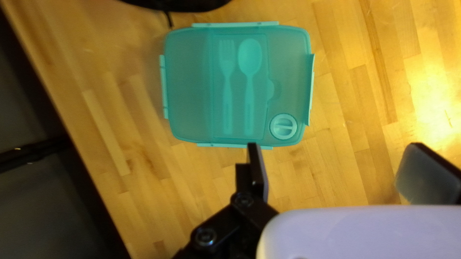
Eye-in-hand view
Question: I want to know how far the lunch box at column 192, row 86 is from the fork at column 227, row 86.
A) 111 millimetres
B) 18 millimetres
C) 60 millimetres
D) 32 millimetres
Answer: C) 60 millimetres

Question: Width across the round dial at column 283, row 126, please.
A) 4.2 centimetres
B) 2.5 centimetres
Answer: A) 4.2 centimetres

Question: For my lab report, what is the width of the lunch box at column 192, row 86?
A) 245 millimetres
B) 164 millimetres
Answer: A) 245 millimetres

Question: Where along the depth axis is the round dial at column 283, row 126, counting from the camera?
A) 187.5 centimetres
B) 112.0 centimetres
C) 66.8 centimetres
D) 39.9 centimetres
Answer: D) 39.9 centimetres

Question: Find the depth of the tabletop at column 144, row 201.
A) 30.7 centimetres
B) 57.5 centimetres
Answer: B) 57.5 centimetres

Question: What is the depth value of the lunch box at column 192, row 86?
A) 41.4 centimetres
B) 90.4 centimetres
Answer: A) 41.4 centimetres

